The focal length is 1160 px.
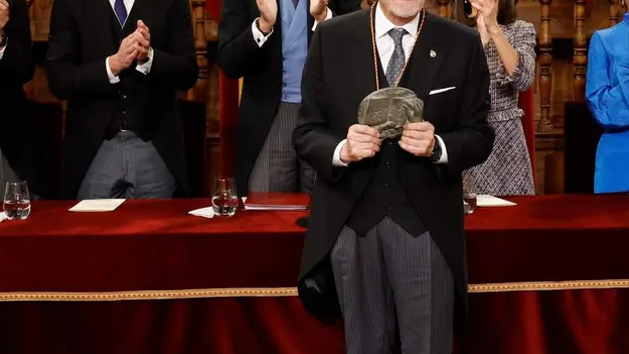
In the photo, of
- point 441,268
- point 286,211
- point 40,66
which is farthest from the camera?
point 40,66

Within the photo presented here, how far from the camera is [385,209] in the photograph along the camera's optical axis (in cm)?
286

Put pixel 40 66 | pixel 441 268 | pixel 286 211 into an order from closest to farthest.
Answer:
1. pixel 441 268
2. pixel 286 211
3. pixel 40 66

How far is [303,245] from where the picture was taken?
318 centimetres

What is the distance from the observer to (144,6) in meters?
4.30

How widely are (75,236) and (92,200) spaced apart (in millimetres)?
666

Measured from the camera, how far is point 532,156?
172 inches

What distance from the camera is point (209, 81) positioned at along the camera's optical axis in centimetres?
588

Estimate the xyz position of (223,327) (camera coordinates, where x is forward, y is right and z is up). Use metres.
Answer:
(3.28, -0.25, -0.42)

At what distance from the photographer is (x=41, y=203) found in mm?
3813

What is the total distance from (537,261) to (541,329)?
0.65ft

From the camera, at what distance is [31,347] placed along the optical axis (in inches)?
130

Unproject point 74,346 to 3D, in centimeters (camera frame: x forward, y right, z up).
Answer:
(330, -66, -47)

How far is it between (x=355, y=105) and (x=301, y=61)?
46.5 inches

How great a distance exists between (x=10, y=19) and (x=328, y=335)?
6.39ft

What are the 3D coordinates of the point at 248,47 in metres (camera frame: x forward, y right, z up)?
(3.95, -0.22, 0.44)

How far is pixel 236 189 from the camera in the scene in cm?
375

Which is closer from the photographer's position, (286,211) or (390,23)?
(390,23)

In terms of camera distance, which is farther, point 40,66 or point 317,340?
point 40,66

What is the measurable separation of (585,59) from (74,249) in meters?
3.26

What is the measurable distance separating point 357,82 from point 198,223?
736mm

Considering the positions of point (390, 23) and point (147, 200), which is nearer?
point (390, 23)

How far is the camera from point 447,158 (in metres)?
2.81
